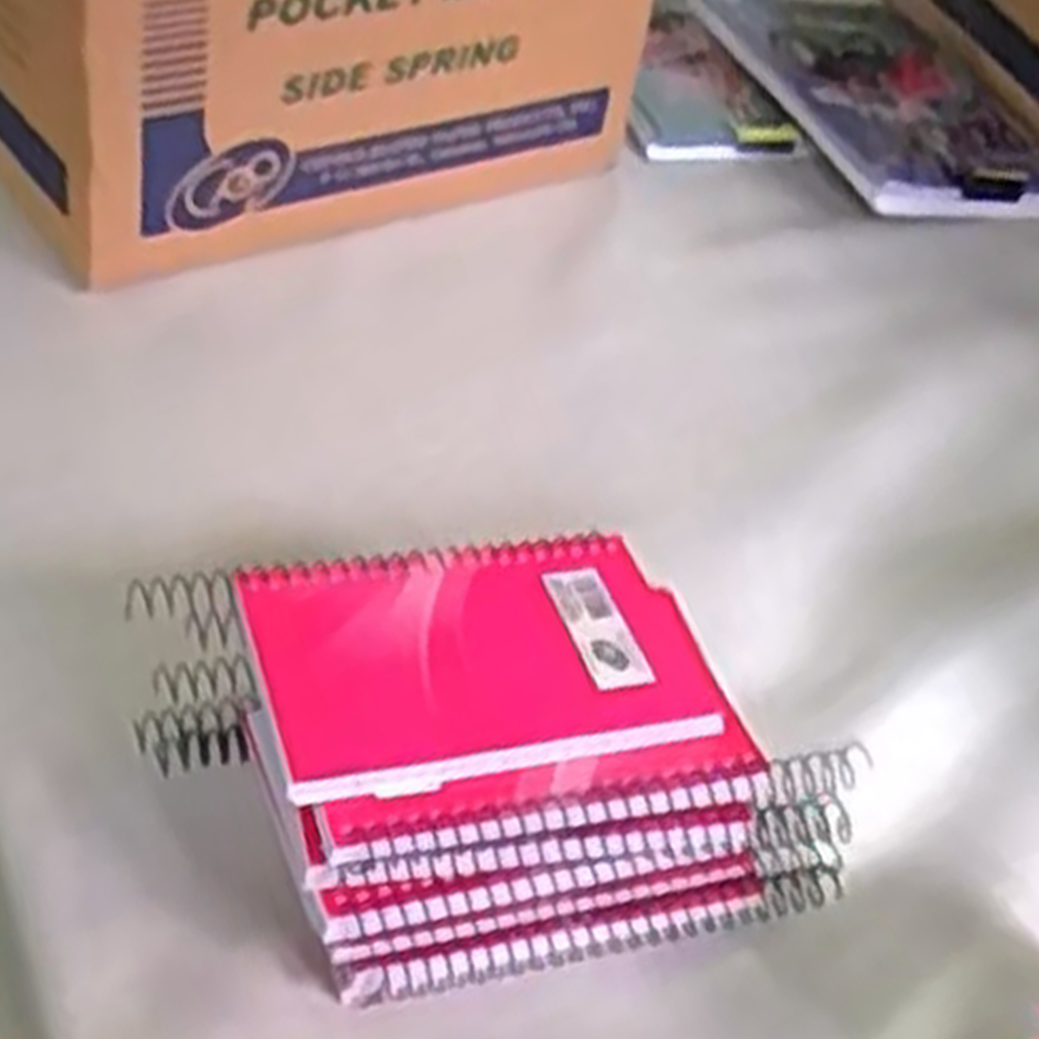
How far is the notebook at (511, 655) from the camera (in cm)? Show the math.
Edges: (258, 692), (694, 637)
Real size ~ 13.2 cm
Apparent size = sqrt((694 - 258)**2 + (692 - 637)**2) = 439 px
Focal length ~ 1610 px
Distance from the camera = focal length * real size / apparent size = 1610 * 13.2 / 439 = 48.4 cm
